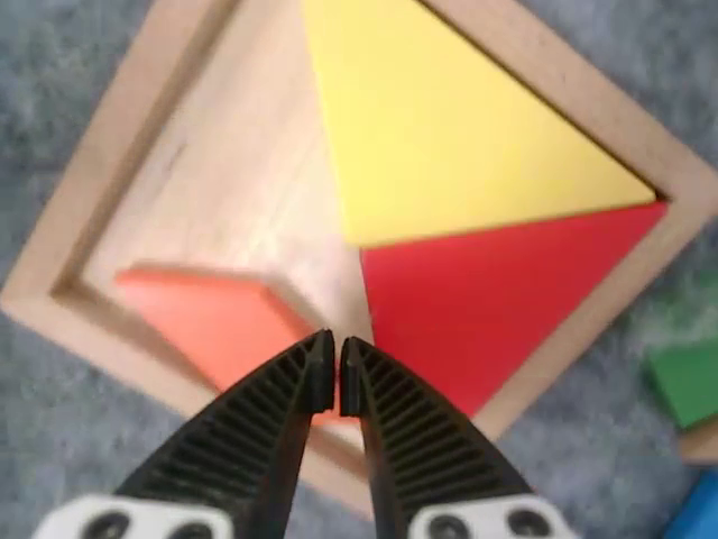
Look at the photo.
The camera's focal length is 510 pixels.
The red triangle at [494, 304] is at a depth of 0.120 meters.
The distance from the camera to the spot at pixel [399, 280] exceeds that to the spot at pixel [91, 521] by 0.049 meters.
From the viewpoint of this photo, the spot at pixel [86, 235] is 0.122 meters away.
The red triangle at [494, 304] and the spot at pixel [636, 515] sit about 0.088 meters from each other.
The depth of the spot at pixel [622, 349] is 0.134 meters.
